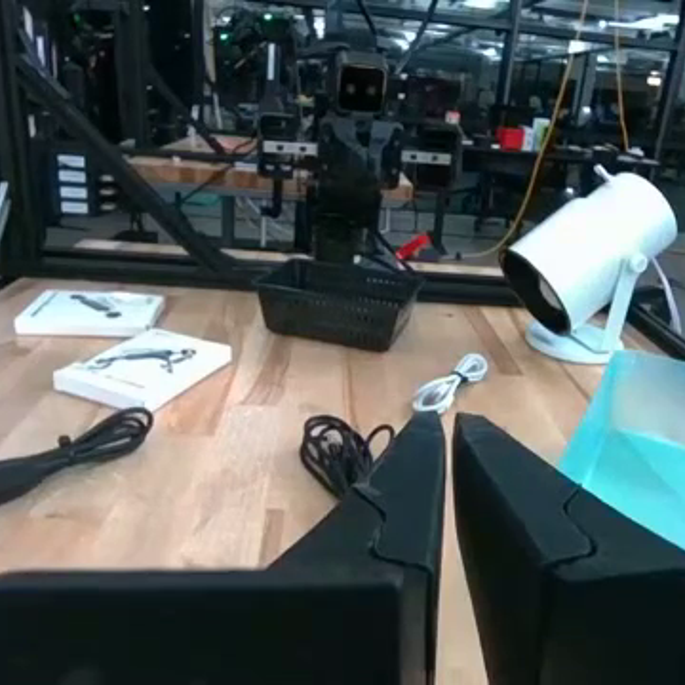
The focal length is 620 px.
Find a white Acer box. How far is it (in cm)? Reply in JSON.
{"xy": [67, 313], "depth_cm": 59.3}
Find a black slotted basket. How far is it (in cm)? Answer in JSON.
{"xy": [333, 303], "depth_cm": 59.6}
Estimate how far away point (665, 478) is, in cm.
44.5
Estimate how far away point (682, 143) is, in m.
4.01
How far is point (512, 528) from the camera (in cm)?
7.2
